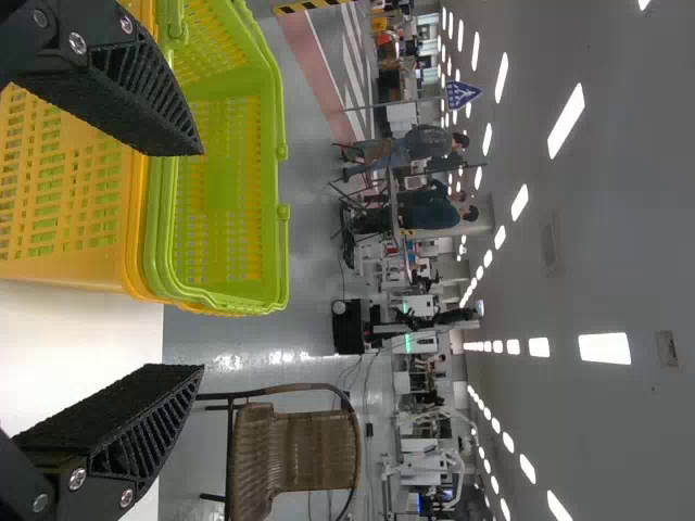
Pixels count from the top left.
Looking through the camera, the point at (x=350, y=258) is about 561 cm away.
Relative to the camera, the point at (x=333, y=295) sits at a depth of 474 cm.
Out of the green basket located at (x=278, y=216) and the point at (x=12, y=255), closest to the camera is the point at (x=12, y=255).
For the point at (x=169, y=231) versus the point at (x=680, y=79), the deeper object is the point at (x=680, y=79).
